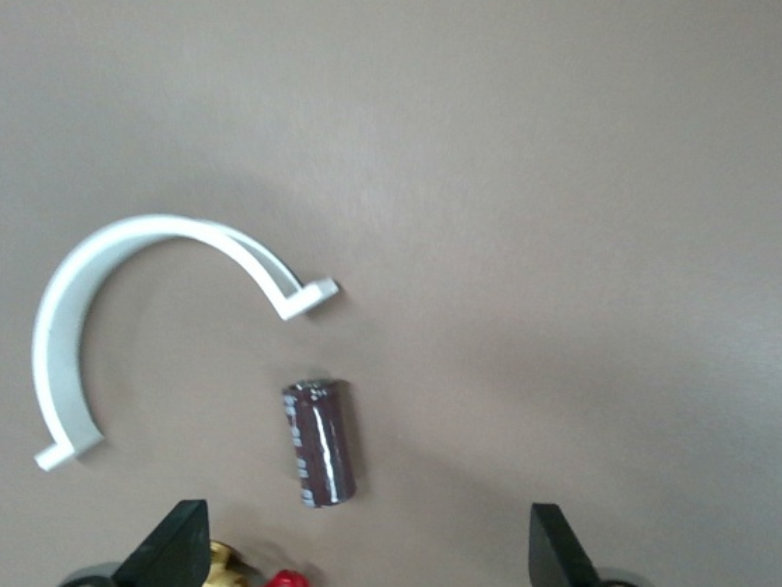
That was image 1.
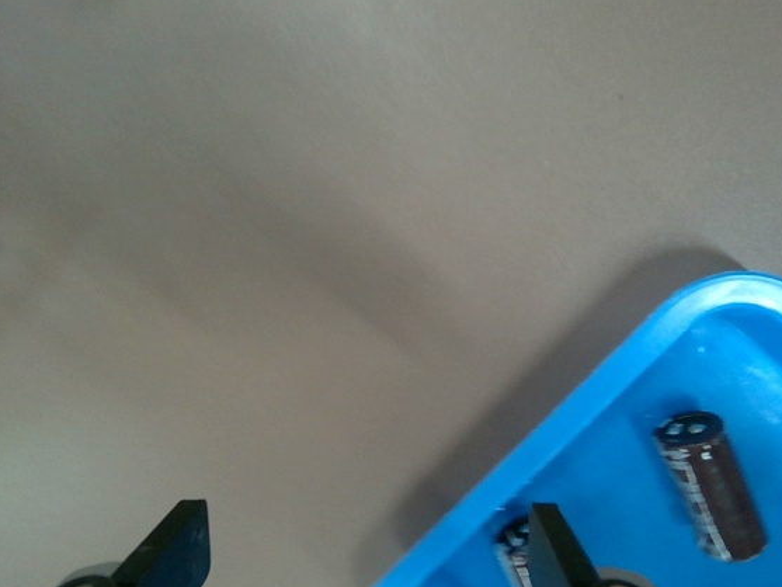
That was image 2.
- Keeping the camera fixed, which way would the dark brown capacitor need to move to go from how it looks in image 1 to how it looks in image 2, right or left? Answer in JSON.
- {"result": "right"}
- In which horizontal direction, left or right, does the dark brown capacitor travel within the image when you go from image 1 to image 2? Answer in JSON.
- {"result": "right"}
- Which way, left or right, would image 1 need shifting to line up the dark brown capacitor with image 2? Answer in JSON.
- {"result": "right"}
